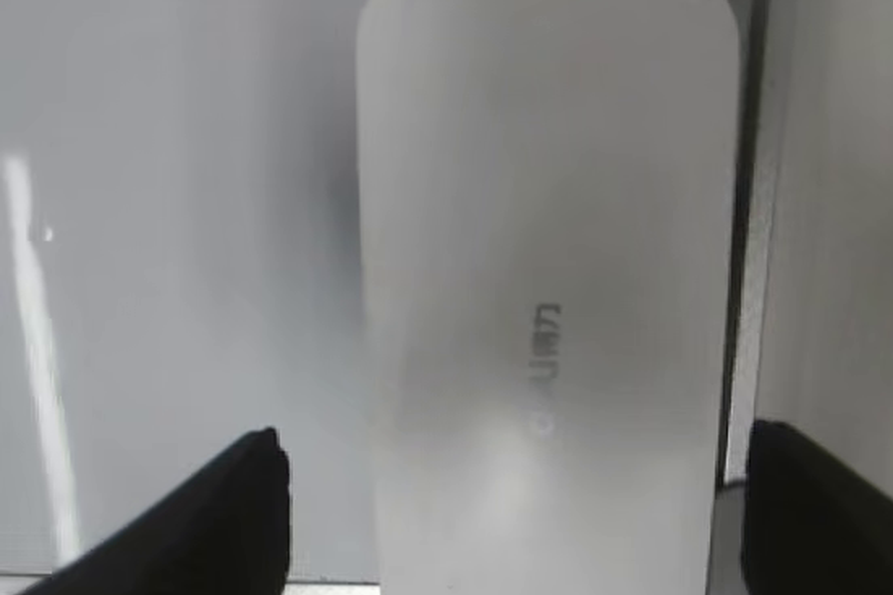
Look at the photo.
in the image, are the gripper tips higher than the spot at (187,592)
yes
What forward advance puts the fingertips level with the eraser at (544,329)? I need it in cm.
3.0
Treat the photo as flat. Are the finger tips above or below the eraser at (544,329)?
below
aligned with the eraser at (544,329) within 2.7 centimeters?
yes
